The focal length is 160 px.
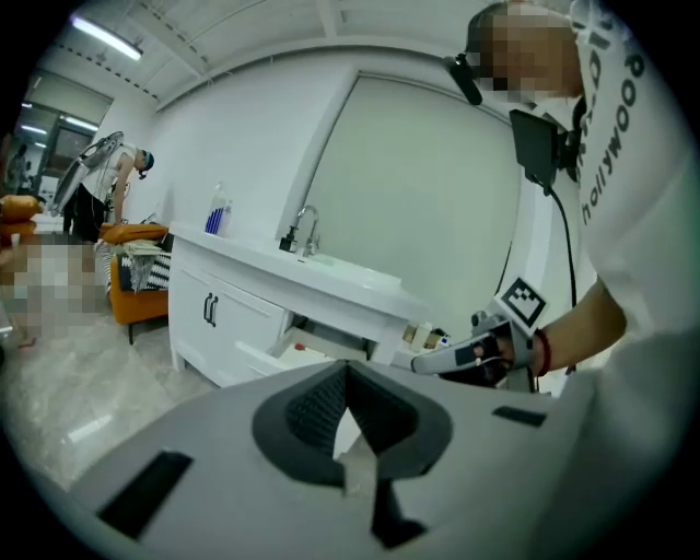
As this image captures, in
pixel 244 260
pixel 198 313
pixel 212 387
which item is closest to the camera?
pixel 244 260

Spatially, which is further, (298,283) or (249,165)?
(249,165)

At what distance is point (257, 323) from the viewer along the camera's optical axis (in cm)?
47.9

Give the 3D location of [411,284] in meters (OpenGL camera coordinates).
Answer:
(0.412, -0.033, -1.049)

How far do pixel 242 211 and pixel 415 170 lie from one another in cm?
120.6

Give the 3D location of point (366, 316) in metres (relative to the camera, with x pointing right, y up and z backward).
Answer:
(0.047, -0.098, -0.431)

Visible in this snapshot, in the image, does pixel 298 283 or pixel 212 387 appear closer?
pixel 298 283

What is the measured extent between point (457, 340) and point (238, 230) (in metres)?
1.73

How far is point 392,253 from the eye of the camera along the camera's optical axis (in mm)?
1044

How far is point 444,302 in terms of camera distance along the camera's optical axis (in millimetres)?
1034

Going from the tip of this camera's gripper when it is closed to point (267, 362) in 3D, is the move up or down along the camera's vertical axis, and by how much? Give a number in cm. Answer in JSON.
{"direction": "down", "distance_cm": 9.7}

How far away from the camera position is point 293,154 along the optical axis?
883mm

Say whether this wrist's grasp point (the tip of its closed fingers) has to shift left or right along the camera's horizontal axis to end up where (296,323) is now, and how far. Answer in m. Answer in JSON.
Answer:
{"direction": "left", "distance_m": 0.188}

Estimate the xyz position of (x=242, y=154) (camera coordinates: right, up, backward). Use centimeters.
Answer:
(-79.8, 93.8, -93.1)

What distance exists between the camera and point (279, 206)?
0.92 metres

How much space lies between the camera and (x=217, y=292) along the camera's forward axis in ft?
1.61

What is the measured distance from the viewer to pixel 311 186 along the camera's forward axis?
3.489 feet

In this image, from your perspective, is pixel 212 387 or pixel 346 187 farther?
pixel 346 187

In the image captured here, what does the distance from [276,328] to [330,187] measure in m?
0.98

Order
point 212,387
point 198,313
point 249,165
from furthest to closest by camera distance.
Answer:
1. point 249,165
2. point 212,387
3. point 198,313

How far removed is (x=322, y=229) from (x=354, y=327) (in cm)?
82.5

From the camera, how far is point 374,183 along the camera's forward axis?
1.01 m

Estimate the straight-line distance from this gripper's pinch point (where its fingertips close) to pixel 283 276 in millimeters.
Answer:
355

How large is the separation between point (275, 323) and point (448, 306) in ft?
3.53

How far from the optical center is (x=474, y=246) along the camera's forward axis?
969mm

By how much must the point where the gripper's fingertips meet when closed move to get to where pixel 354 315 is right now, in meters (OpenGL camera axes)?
(0.007, -0.042, -0.325)

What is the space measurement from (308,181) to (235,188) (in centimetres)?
53.5
